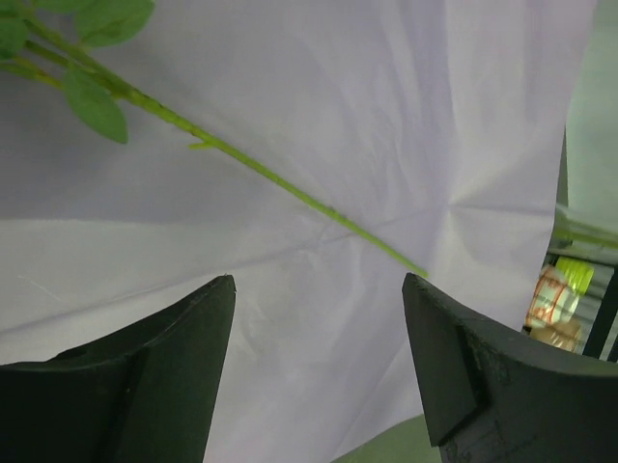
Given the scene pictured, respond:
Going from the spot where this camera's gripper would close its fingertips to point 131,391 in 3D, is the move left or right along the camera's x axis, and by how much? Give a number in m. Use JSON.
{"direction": "left", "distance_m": 0.034}

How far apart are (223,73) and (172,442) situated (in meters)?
0.19

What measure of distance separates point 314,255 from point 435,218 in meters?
0.17

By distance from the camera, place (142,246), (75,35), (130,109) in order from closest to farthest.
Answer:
1. (75,35)
2. (130,109)
3. (142,246)

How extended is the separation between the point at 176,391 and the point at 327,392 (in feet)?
1.02

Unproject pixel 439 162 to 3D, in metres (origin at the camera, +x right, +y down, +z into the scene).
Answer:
(0.125, -0.069, 0.373)

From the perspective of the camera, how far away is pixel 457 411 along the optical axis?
86 mm

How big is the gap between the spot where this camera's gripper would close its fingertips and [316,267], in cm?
15.6

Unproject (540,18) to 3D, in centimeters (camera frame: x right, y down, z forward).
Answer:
(20.3, -19.2, 33.5)

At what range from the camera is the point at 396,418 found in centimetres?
48.5

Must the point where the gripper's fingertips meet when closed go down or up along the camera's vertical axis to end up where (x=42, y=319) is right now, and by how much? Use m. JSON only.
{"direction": "down", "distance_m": 0.025}

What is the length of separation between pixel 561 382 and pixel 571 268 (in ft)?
2.59

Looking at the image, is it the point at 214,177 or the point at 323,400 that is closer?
the point at 214,177

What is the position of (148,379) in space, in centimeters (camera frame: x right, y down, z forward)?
(-3.3, 2.9, 7.4)

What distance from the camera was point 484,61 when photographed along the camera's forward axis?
344mm

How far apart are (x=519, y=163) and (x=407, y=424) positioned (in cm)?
37.4

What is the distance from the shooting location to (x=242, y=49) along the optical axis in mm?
213

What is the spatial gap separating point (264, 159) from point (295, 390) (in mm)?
211

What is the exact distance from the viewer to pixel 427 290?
11.9 cm

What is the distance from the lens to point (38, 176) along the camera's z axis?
16.9 cm

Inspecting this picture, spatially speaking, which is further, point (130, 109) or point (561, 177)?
point (561, 177)

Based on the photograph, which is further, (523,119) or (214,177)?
(523,119)

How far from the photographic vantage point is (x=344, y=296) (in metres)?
0.34

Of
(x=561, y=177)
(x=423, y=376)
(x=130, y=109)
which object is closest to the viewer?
(x=423, y=376)

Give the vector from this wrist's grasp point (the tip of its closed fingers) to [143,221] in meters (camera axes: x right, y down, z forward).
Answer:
(-0.094, -0.025, 0.057)

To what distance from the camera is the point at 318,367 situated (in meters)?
0.35

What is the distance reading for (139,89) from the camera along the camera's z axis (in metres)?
0.18
